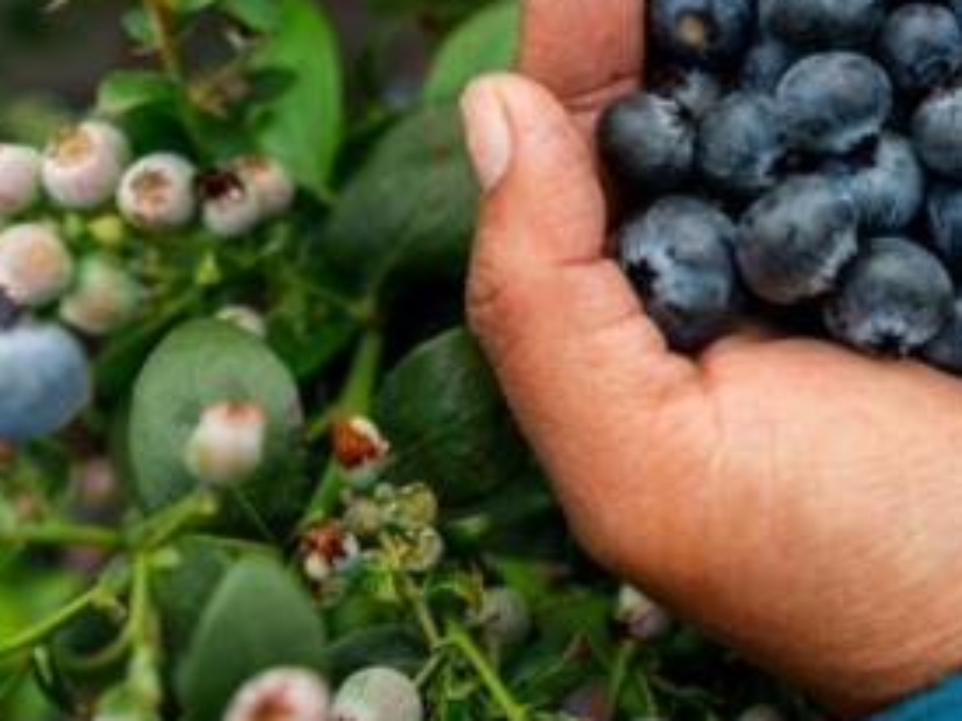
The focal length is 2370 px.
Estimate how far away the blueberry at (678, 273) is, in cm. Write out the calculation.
Opposite edges: (678, 194), (678, 349)
Actual size ~ 2.1 cm
Apparent size = 349 - 194 = 155 px
Distance = focal length * actual size / apparent size = 2370 * 2.1 / 155 = 32.1 cm
